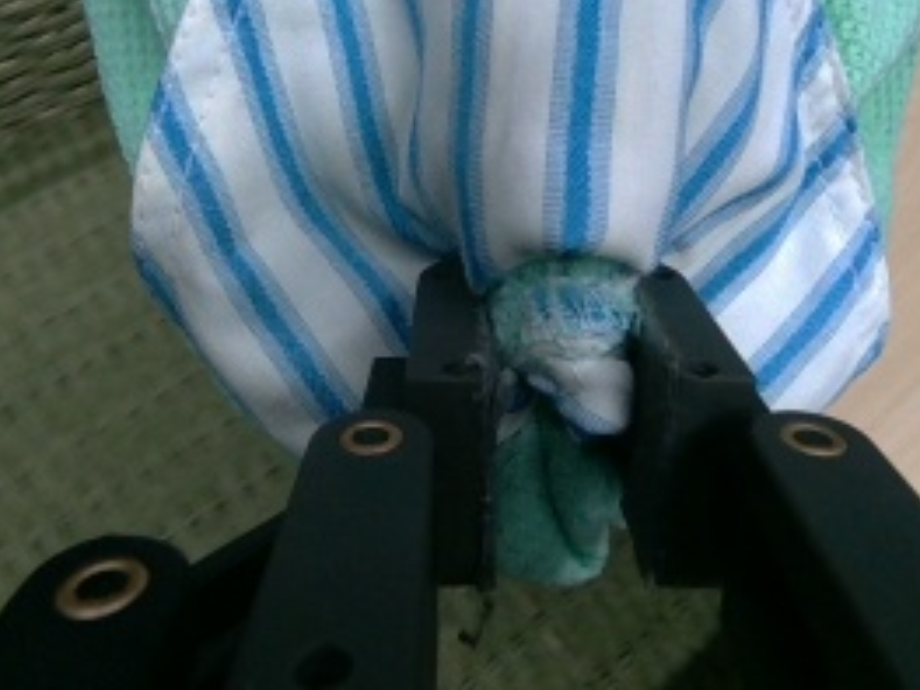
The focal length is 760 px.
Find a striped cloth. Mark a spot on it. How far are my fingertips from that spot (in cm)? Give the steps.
Where the fingertips would meet: pixel (544, 320), depth ≈ 11.4 cm
Striped cloth: pixel (501, 68), depth ≈ 8.1 cm
Ahead = object depth - fingertip depth = 8.1 - 11.4 = -3.3 cm
Right of the fingertips ≈ -0.7 cm
Down from the fingertips ≈ -2.9 cm
Total distance = √(ahead² + right² + down²) = √((-3.3)² + (-0.7)² + (-2.9)²) = 4.4 cm
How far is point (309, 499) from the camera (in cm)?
6.2
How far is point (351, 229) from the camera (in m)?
0.106
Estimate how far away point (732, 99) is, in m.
0.090
